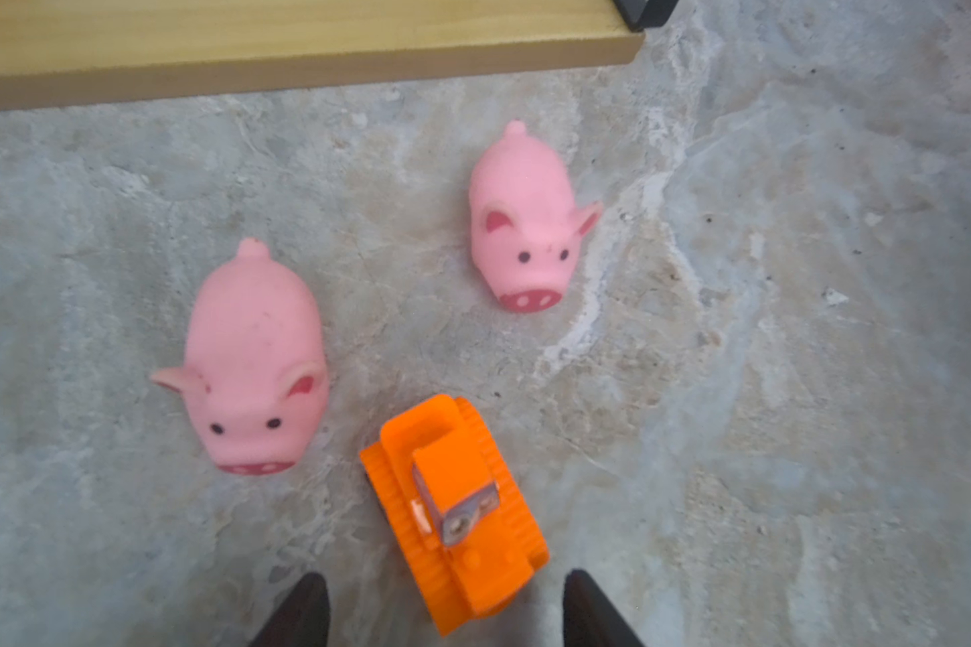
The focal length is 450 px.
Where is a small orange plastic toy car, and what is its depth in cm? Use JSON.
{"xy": [463, 523], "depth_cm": 8.7}
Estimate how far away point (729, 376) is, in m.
0.137
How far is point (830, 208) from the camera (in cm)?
16.8
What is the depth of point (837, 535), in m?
0.124
